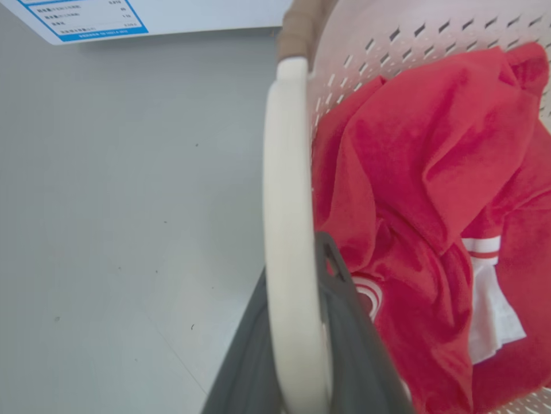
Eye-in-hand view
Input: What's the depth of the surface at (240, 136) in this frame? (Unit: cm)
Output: ~21.7 centimetres
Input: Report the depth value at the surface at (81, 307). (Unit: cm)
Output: ~22.2 centimetres
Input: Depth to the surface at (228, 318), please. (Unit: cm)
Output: ~21.4 centimetres
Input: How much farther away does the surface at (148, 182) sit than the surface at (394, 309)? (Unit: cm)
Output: ~7.6 centimetres
